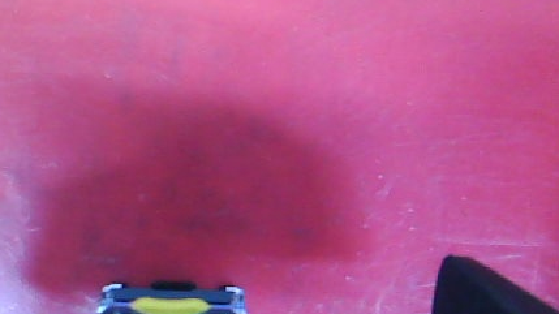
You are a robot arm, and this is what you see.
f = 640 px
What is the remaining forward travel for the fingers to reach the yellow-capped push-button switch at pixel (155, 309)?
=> Approximately 0.7 cm.
